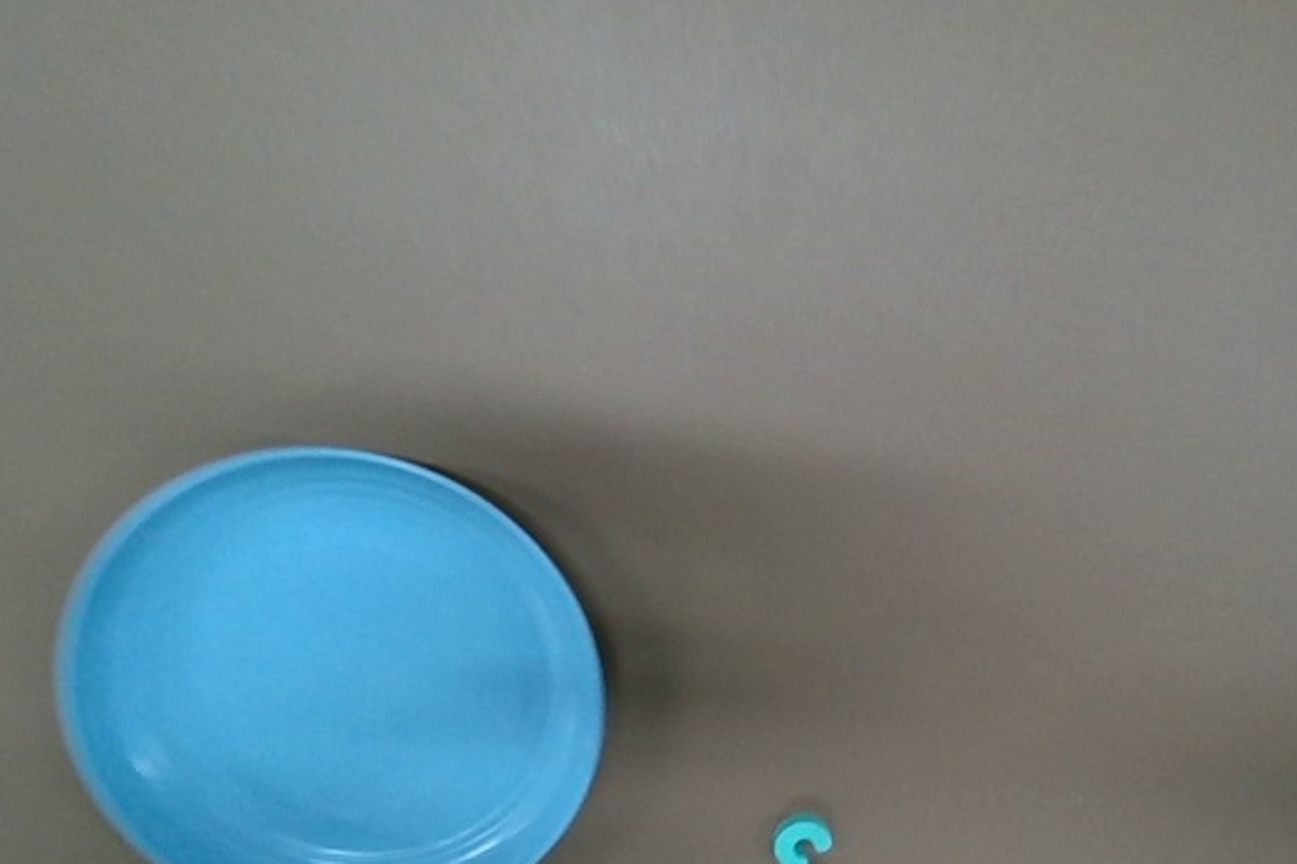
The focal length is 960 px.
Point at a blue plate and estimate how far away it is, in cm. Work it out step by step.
Location: (323, 689)
Opposite edges: (55, 689), (605, 689)
Size in the image = 605 - 55 = 550 px
Actual size: about 20.1 cm
Depth = focal length * actual size / size in the image = 960 * 20.1 / 550 = 35.1 cm
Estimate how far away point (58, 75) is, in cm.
31.9
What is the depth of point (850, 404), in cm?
37.1
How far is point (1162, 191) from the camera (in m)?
0.357
